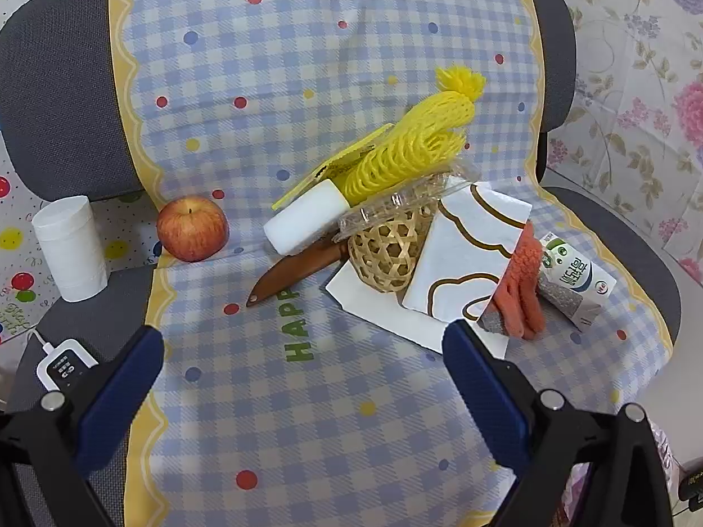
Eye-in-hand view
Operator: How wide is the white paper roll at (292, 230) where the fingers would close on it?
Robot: 3.4 cm
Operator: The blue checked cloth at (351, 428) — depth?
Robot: 22.4 cm
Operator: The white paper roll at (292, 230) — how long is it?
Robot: 6.8 cm
